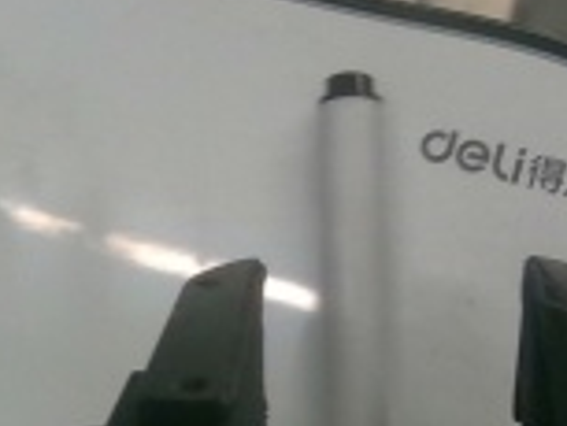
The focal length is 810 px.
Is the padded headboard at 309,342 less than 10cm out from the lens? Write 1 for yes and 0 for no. I'd need a view that shows the padded headboard, and this one doesn't.
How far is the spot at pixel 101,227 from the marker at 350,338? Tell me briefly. About 5cm.
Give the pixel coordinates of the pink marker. I don't see a pink marker.
